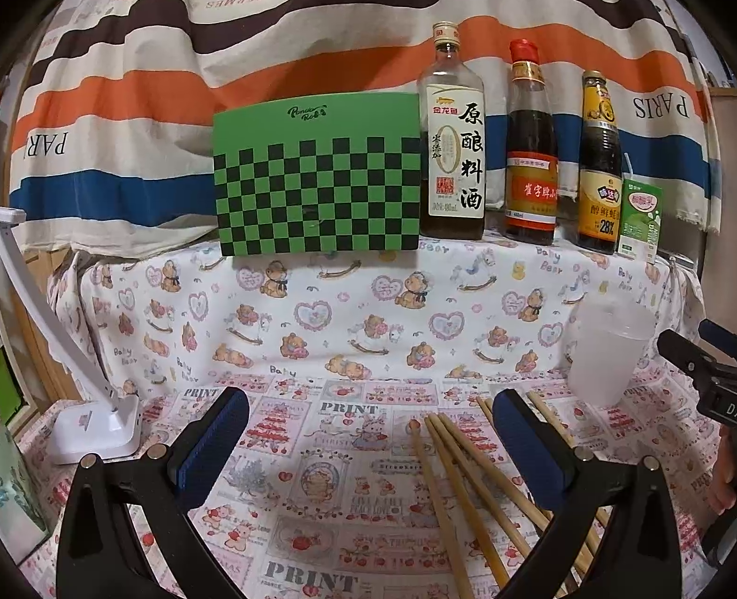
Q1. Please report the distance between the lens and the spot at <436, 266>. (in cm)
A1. 26.0 cm

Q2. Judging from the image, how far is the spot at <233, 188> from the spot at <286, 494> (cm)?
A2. 24.2 cm

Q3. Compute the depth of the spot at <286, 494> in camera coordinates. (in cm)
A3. 16.3 cm

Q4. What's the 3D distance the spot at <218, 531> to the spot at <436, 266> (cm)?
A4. 27.9 cm

